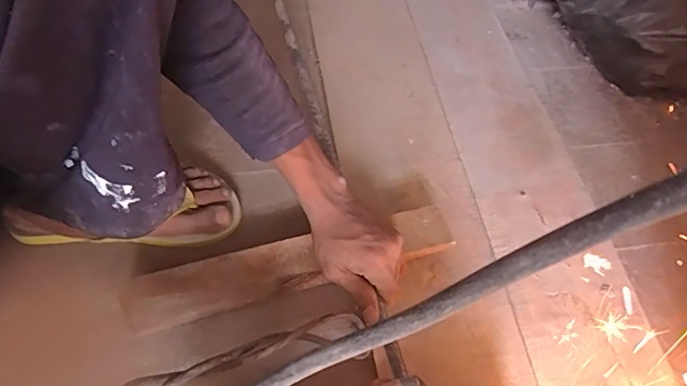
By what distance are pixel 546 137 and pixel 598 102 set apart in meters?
0.124

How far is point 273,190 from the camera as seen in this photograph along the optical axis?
0.554 meters

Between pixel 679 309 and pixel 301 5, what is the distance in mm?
636

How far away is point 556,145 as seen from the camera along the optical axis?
62.6cm

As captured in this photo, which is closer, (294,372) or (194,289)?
(294,372)

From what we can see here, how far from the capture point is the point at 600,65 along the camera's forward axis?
0.703m

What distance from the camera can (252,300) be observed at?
46.9cm

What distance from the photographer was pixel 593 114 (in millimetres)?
663

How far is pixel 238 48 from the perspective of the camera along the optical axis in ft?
1.276

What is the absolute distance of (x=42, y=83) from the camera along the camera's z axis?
0.233 metres

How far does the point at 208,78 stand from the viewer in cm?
39.6

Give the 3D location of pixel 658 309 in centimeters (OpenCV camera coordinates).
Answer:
(34.0, 12.6, 51.5)

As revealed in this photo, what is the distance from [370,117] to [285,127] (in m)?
0.229

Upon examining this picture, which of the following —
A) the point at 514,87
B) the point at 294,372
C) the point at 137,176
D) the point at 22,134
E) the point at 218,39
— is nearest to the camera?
the point at 294,372

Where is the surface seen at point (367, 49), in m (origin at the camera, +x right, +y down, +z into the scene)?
(0.036, -0.209, 0.696)

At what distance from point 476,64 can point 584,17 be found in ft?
0.513

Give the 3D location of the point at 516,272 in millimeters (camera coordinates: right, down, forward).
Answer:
(37, 17, 102)

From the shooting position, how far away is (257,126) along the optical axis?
411 mm

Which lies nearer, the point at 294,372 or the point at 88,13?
the point at 294,372

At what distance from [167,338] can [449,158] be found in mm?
379

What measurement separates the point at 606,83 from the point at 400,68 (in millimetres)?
314

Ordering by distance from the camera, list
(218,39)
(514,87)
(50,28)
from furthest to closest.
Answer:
(514,87), (218,39), (50,28)
